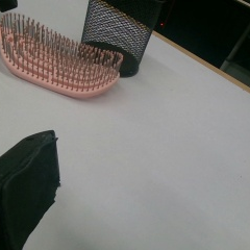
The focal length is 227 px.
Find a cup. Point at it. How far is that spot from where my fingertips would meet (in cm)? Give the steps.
Where the fingertips would meet: at (156, 138), depth ≈ 11.2 cm
Cup: at (123, 31), depth ≈ 25.5 cm
Ahead = object depth - fingertip depth = 25.5 - 11.2 = 14.3 cm
Right of the fingertips ≈ -2.5 cm
Down from the fingertips ≈ -11.2 cm
Distance = √(ahead² + right² + down²) = √(14.3² + (-2.5)² + (-11.2)²) = 18.3 cm
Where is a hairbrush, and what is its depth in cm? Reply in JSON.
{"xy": [58, 62], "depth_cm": 22.3}
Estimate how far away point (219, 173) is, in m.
0.214
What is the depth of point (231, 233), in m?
0.168
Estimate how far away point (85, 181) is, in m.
0.159
